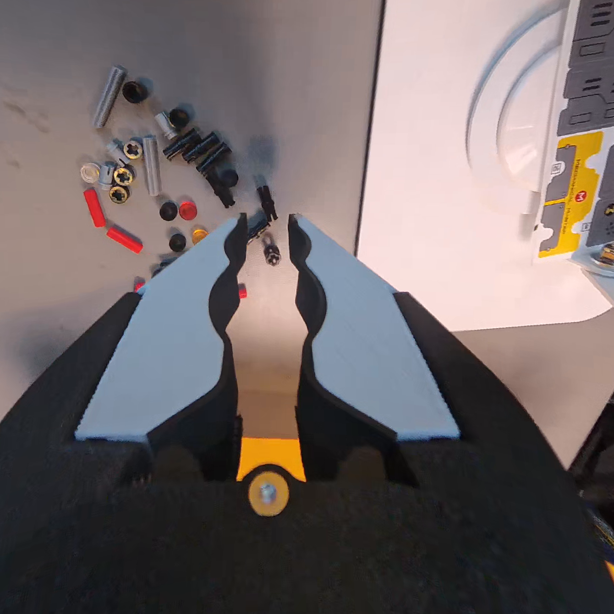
depth of the white board near (442, 53)
Reply in plain English.
The white board near (442, 53) lies at roughly 5.5 inches from the camera.

Report the depth value at pixel (366, 332). Reply in plain English.
The camera sees pixel (366, 332) at a depth of 3.4 inches.

How far into the scene is pixel (421, 88), counting from the camera? Reply in plain English.
From the lens, pixel (421, 88) is about 5.7 inches away.

Does pixel (578, 282) appear closer to the camera than pixel (202, 413) in this picture? Return a boolean.
false

distance from camera to pixel (358, 501)? Reply in plain English.
Pixel (358, 501) lies at roughly 2.2 inches from the camera.

quick check: pixel (240, 404) or pixel (154, 407) closer to cam? Reply in plain English.
Of pixel (240, 404) and pixel (154, 407), nearest the camera position is pixel (154, 407).

How distant is pixel (366, 332) from the white board near (442, 53)? Reply in plain English.
Measured in 3D, the distance from the white board near (442, 53) to pixel (366, 332) is 4.9 inches.

how far is it pixel (240, 404) to pixel (154, 407)
Reply in plain English.
Between pixel (240, 404) and pixel (154, 407), the distance is 6.4 inches.

